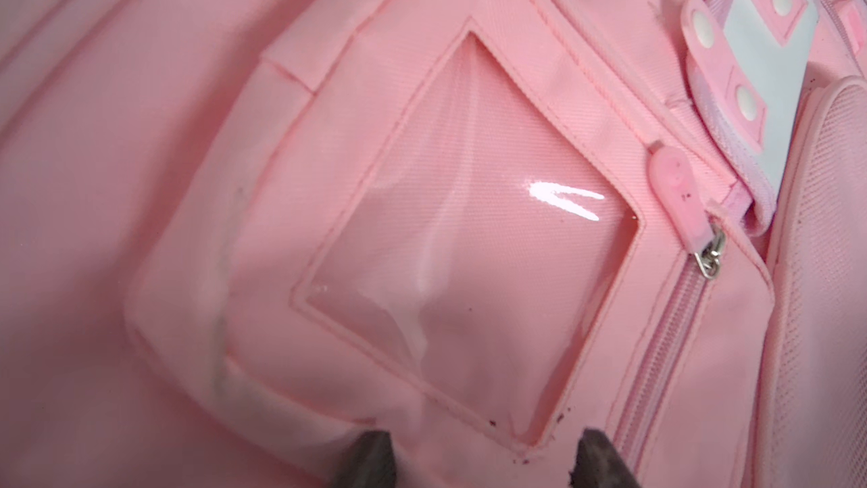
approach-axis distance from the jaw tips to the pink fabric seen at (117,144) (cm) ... 1.3
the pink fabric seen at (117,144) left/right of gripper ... left
